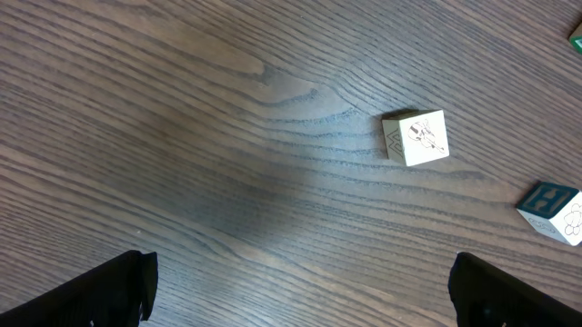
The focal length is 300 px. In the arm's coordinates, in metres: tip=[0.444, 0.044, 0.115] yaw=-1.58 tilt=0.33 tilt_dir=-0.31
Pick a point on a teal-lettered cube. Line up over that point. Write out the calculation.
Teal-lettered cube: at (550, 205)
Where the gripper would land: (273, 187)
Gap right in the image ≈ 0.203 m
Gap up in the image ≈ -0.011 m
Image right, in the arm's axes = (cos(yaw), sin(yaw)) = (cos(-1.58), sin(-1.58)) = (-0.009, -1.000)
Image up, in the arm's axes = (-sin(yaw), cos(yaw)) = (1.000, -0.009)
Move = gap right × image right + gap up × image up = 0.203 × (-0.009, -1.000) + (-0.011) × (1.000, -0.009) = (-0.013, -0.203) m
New position = tip + move = (0.444, 0.044) + (-0.013, -0.203) = (0.431, -0.159) m
Distance to move = √((-0.013)² + (-0.203)²) = 0.203 m
Lined up to begin with (within 0.02 m)? 0.203 ≥ 0.02, so no
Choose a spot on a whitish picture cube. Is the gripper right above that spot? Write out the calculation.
Whitish picture cube: at (415, 131)
Where the gripper would land: (273, 187)
Gap right in the image ≈ 0.089 m
Gap up in the image ≈ 0.043 m
Image right, in the arm's axes = (cos(yaw), sin(yaw)) = (cos(-1.58), sin(-1.58)) = (-0.009, -1.000)
Image up, in the arm's axes = (-sin(yaw), cos(yaw)) = (1.000, -0.009)
Move = gap right × image right + gap up × image up = 0.089 × (-0.009, -1.000) + 0.043 × (1.000, -0.009) = (0.042, -0.089) m
New position = tip + move = (0.444, 0.044) + (0.042, -0.089) = (0.486, -0.045) m
Distance to move = √(0.042² + (-0.089)²) = 0.098 m
Lined up (within 0.02 m)? 0.098 ≥ 0.02, so no
